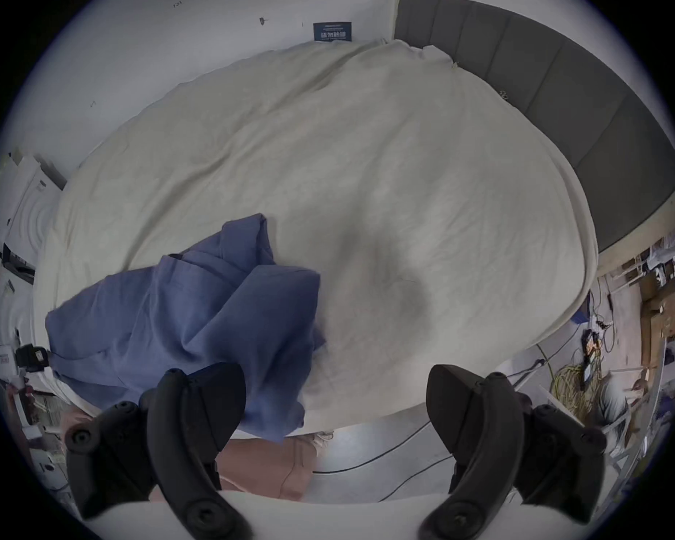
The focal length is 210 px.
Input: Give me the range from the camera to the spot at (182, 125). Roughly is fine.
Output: It's about 27 cm away.
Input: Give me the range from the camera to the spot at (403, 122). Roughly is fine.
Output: It's about 24 cm away.
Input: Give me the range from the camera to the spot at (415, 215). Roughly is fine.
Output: It's about 19 cm away.
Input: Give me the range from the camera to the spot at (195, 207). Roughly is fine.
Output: It's about 20 cm away.
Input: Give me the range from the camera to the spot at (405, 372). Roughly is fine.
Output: It's about 16 cm away.
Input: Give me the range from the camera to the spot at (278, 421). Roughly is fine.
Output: It's about 10 cm away.
